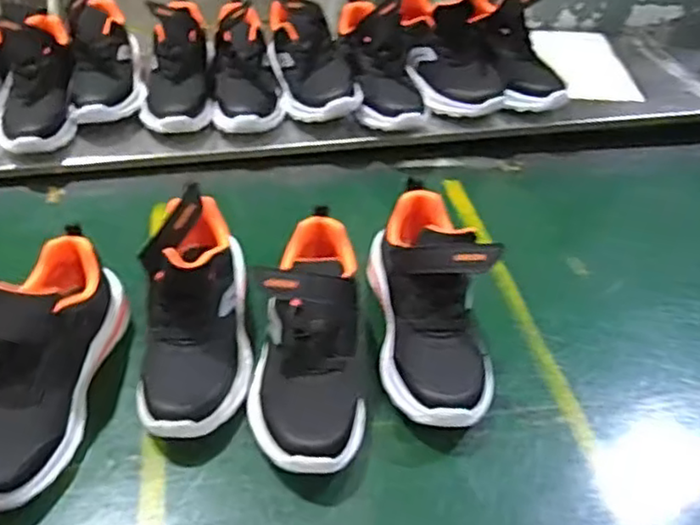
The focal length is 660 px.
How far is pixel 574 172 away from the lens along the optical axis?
0.854 m

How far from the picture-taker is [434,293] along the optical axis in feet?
1.826

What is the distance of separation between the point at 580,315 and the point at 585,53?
0.487 m

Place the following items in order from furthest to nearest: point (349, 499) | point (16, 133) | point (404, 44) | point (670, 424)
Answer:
point (404, 44)
point (16, 133)
point (670, 424)
point (349, 499)

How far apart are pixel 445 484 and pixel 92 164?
0.534 metres

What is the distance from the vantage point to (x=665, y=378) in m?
0.624

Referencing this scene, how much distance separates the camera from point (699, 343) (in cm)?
65.7

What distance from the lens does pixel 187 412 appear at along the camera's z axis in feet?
1.615

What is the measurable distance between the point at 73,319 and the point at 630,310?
1.694 feet

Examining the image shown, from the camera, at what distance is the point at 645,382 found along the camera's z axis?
617 millimetres

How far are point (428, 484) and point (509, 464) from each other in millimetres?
69

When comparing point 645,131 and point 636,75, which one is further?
point 636,75

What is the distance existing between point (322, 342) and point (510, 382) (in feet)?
0.611

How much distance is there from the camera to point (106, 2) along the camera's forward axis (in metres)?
0.832

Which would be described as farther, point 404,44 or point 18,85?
point 404,44

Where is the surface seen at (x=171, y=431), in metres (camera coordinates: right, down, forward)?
(-0.138, 0.129, 0.488)

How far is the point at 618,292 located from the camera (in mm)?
697

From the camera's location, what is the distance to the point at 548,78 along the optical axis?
85.6cm

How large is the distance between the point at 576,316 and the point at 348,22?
0.462 metres

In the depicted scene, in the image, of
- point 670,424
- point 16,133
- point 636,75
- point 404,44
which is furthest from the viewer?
point 636,75

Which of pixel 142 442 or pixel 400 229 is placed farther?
pixel 400 229

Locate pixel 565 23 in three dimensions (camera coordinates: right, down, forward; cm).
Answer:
(32.2, -36.7, 106.9)

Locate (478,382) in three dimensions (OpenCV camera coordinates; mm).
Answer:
(100, 97, 550)
